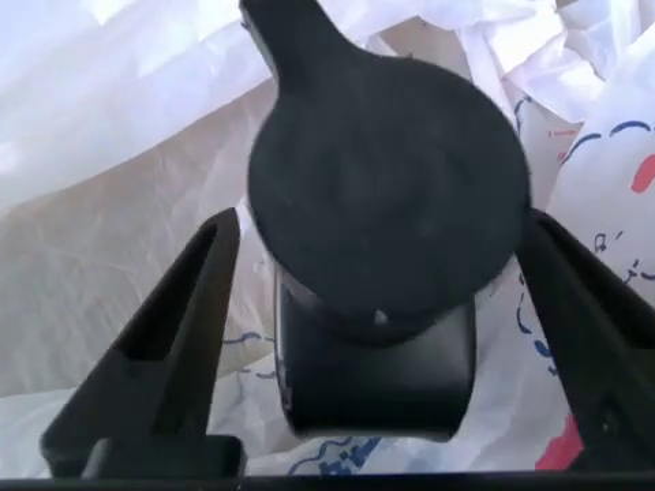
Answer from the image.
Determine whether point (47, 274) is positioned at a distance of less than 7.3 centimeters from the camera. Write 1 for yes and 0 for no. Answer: 0
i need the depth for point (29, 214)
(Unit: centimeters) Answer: I'd estimate 17.8 centimeters.
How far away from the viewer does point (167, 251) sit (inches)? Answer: Around 6.8 inches.
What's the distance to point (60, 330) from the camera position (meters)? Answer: Roughly 0.165 meters.
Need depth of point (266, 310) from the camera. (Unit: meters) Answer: About 0.172 meters from the camera.
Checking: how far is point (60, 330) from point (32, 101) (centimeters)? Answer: Around 8.6 centimeters, point to point.
